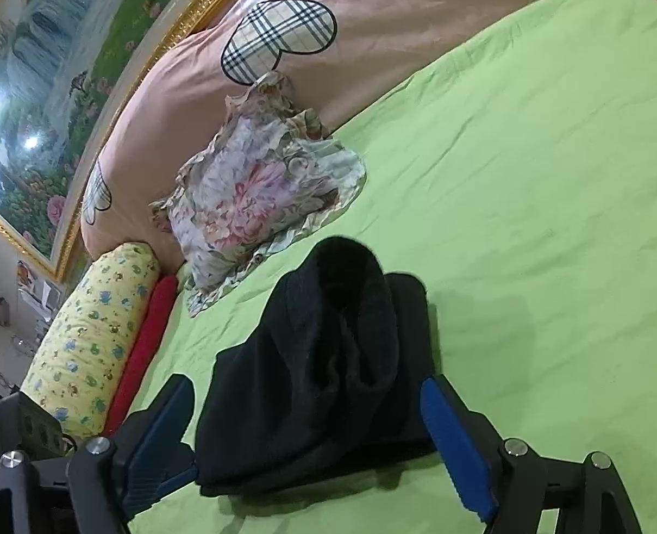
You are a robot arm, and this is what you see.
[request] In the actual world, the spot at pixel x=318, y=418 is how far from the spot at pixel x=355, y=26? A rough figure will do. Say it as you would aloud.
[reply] Five hundred thirty-six millimetres
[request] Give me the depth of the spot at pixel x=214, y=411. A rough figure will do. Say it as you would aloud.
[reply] Two hundred forty-three millimetres
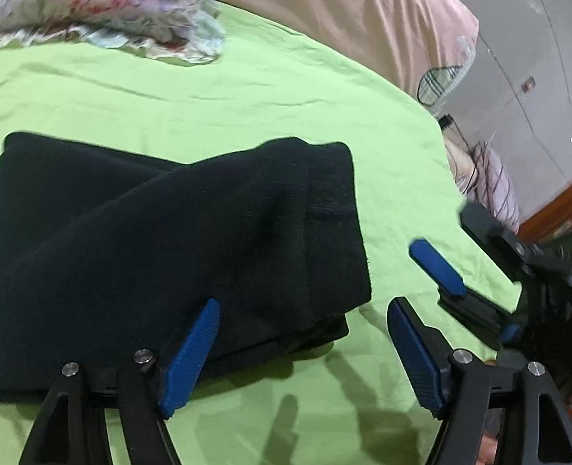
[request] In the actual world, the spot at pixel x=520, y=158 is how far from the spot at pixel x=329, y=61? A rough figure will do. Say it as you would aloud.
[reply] One thousand four hundred seventy-five millimetres
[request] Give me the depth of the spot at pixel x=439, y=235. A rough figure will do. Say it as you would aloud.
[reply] Three hundred seventy-four millimetres
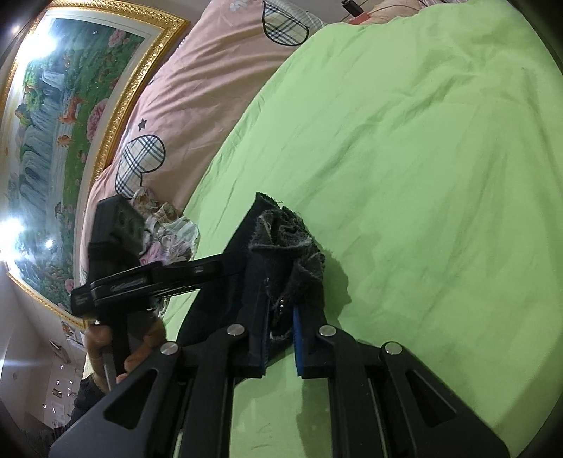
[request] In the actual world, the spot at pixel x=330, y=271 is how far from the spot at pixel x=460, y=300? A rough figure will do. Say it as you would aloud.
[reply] Seventy-seven millimetres
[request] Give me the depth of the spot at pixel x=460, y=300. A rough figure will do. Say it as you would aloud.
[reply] Fifty-eight millimetres
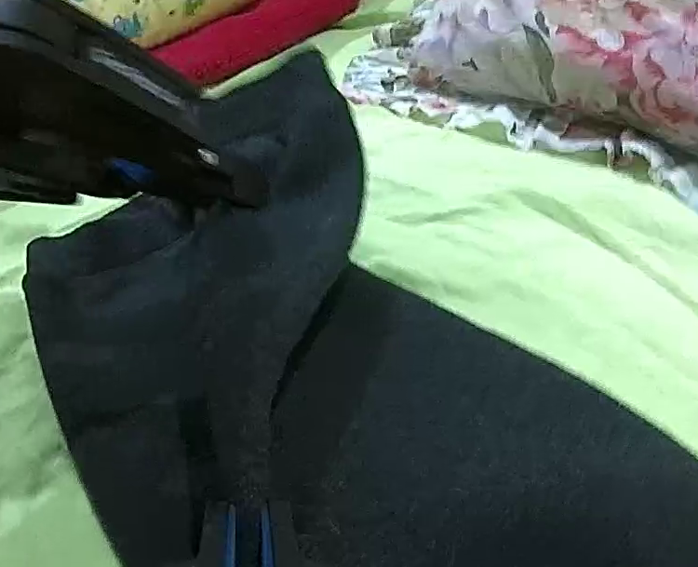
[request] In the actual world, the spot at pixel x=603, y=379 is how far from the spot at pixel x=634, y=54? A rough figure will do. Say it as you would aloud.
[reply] Two hundred five millimetres
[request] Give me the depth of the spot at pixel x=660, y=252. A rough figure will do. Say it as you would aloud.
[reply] Two hundred sixty-three millimetres
